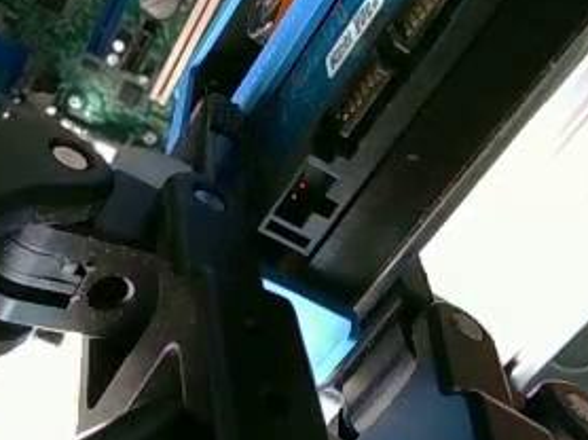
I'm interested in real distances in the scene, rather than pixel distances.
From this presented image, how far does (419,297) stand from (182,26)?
0.321 meters

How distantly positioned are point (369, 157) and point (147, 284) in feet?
0.127

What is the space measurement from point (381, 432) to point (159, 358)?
4.0cm

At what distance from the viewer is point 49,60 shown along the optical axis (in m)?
0.439

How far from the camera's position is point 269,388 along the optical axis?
3.34 inches

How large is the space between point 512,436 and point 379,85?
52 millimetres

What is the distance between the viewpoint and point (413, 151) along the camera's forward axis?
0.413ft

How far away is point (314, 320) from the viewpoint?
5.25 inches

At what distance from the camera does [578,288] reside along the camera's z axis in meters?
0.533

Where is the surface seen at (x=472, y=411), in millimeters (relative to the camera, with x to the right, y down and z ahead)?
(22, 23, 103)

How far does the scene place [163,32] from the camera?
431 mm

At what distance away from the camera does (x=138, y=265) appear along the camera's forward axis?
0.366ft

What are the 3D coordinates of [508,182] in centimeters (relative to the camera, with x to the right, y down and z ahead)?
(12.3, -2.1, 49.4)

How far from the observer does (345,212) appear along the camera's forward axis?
131 mm

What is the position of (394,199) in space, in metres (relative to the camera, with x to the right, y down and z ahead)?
(0.015, -0.003, 0.130)

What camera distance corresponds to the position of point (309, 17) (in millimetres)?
142

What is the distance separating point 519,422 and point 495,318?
454 mm
